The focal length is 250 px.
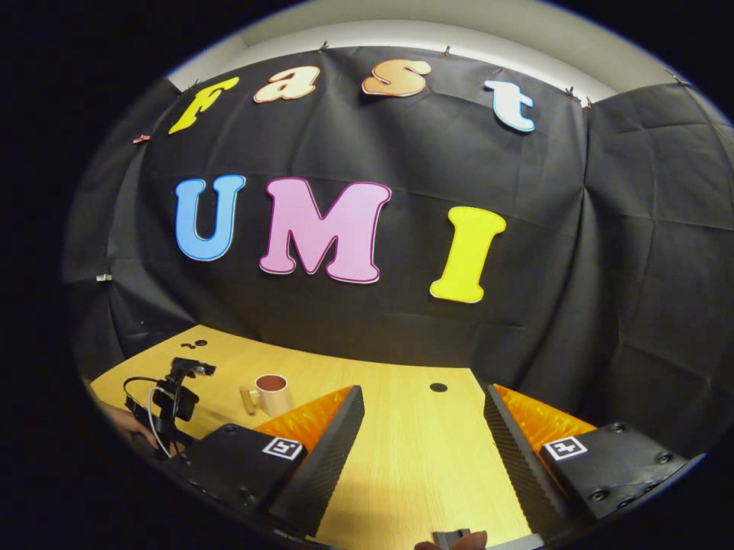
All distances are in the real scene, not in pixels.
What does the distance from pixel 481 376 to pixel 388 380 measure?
35.3cm

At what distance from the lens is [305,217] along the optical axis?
67.4 cm

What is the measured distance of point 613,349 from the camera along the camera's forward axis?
0.393 m

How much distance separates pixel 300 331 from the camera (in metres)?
0.773

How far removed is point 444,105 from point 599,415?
1.189 m

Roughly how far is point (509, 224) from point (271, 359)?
88.2 centimetres

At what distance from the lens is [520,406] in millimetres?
89

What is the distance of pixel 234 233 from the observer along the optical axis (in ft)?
2.288

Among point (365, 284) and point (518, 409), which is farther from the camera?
point (365, 284)

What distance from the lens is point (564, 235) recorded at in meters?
0.588

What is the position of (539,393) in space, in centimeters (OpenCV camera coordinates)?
(56.6, 46.8, 59.0)

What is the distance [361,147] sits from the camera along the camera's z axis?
61.4 centimetres

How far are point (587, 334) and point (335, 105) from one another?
1.133 metres

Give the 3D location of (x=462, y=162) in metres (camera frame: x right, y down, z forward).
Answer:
(0.251, -0.367, 0.588)

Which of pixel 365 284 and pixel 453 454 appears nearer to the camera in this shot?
pixel 453 454

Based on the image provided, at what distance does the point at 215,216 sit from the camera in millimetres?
677

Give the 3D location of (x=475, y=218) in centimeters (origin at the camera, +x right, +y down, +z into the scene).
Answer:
(29.4, -18.1, 61.7)

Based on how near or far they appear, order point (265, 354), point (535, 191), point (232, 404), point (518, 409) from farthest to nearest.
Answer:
point (265, 354) > point (535, 191) > point (232, 404) > point (518, 409)

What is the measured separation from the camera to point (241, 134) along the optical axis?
611mm

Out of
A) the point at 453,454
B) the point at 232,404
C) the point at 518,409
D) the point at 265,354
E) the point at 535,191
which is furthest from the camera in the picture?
the point at 265,354

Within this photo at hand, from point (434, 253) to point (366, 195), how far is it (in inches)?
10.52

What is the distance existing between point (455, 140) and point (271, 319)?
847 mm
